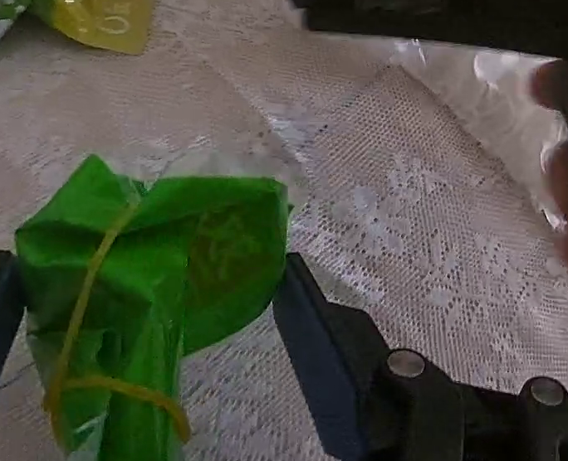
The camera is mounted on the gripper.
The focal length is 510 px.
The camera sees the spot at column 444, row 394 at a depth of 0.08 metres.
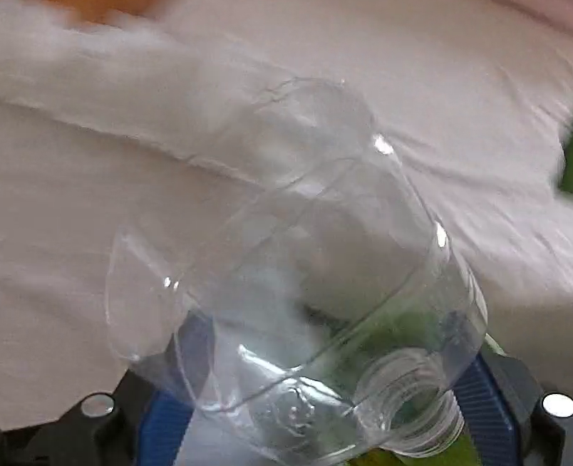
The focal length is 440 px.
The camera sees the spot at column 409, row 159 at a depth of 0.69 metres.
